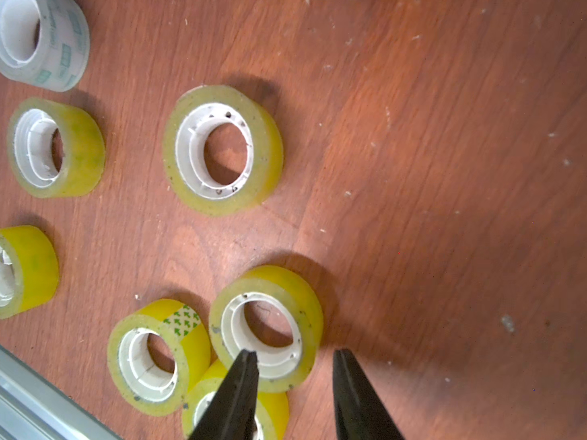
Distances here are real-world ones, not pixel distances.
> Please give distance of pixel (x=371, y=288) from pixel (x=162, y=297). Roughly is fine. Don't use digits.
Eleven centimetres
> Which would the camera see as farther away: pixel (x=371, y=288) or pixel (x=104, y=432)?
Pixel (x=104, y=432)
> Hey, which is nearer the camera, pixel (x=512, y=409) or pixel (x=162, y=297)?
Pixel (x=512, y=409)
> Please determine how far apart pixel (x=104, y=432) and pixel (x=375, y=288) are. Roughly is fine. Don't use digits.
Nineteen centimetres
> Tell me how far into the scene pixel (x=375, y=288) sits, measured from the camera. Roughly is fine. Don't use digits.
Eleven centimetres
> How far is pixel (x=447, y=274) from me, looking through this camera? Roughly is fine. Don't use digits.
Ten centimetres
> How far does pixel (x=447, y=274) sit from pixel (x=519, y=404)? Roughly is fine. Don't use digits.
Five centimetres
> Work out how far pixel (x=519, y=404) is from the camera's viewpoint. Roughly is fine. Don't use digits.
Ten centimetres
